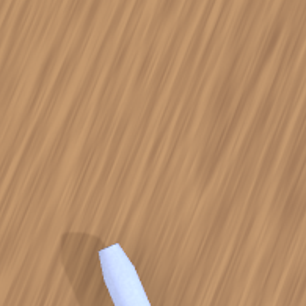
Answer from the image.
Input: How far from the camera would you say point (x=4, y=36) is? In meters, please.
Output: 0.195 m
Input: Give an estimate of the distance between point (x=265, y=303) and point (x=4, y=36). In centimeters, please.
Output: 9.6 cm
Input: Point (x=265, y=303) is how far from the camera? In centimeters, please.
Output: 19.3 cm
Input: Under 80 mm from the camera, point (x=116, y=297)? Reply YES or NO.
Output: NO
